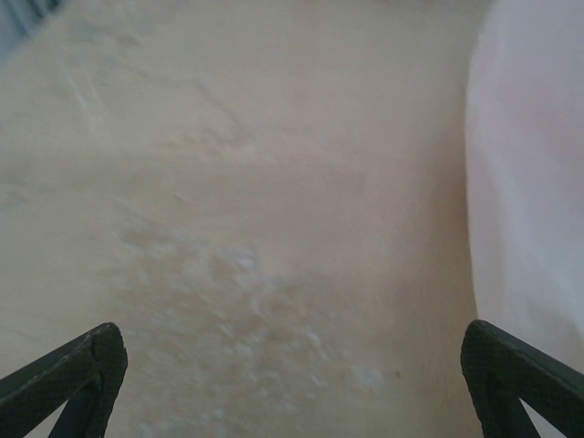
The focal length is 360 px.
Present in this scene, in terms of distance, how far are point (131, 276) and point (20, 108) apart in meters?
0.179

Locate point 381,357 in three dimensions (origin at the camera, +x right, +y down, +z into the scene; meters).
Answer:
(0.040, 0.059, 0.150)

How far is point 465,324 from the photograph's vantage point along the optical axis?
6.26 inches

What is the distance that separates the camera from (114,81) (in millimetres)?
276

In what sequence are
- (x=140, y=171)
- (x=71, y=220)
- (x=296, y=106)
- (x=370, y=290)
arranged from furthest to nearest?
(x=296, y=106)
(x=140, y=171)
(x=71, y=220)
(x=370, y=290)

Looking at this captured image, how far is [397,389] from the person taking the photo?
142 mm

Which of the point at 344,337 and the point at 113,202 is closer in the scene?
the point at 344,337

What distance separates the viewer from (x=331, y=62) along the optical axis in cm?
29.7

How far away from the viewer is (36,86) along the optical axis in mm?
272

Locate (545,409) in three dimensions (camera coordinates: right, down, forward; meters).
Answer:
(0.049, 0.037, 0.068)

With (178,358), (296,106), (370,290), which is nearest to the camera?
(178,358)

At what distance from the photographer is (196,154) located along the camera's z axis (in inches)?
8.90

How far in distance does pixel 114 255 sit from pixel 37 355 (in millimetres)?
53

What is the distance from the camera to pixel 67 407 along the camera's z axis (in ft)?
0.270

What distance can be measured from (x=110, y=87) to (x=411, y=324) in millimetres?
268

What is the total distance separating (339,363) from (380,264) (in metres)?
0.054

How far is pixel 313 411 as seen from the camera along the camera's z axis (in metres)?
0.137

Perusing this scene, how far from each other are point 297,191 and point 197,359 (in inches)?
4.11

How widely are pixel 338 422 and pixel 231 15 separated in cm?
35.9

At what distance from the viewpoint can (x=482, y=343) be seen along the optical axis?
8.5 cm

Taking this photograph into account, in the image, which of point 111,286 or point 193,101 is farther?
point 193,101

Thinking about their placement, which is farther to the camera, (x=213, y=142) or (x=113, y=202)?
(x=213, y=142)

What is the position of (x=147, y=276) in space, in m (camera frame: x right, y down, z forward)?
(-0.068, 0.029, 0.172)
